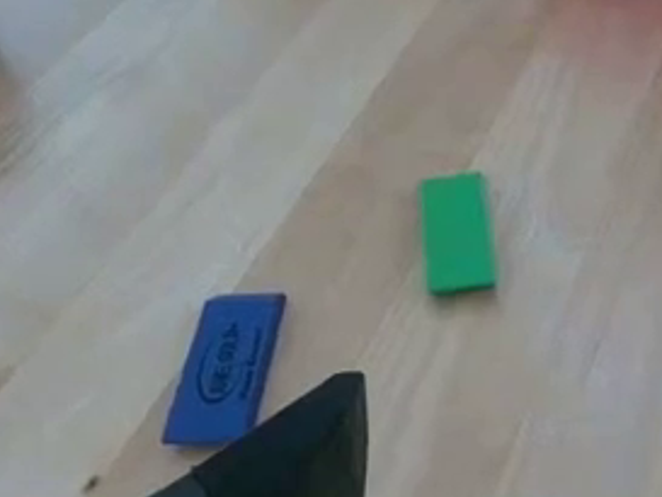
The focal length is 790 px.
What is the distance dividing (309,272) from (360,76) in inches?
3.67

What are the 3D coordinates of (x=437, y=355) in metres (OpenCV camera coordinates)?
(0.028, 0.028, 0.204)

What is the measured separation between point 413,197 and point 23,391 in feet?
0.404

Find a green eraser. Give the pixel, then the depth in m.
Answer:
(452, 231), 0.223 m

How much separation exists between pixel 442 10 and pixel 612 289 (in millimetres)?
152

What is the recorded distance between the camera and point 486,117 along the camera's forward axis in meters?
0.261

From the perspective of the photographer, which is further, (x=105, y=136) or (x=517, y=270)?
(x=105, y=136)

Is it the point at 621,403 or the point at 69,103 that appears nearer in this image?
the point at 621,403

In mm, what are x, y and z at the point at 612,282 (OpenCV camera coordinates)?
(76, 9, 204)

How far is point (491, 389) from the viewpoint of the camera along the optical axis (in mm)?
193

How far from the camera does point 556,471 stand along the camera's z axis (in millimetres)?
174

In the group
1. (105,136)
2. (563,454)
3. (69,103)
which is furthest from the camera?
(69,103)

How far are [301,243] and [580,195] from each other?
85 mm

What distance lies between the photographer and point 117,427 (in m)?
0.214

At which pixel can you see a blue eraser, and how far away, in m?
(226, 364), 0.210 m

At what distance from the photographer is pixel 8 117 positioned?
32.3 cm

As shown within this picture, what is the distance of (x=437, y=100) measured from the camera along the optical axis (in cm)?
27.3

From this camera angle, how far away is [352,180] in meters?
0.256

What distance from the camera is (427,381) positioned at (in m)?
0.199
